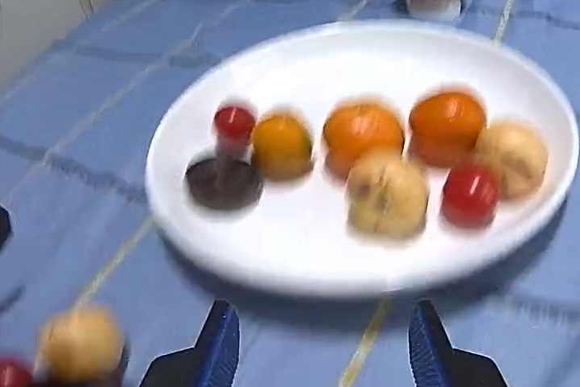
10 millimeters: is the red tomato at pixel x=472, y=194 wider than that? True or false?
true
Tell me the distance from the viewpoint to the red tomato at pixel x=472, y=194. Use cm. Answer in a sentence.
Looking through the camera, the red tomato at pixel x=472, y=194 is about 23.5 centimeters away.
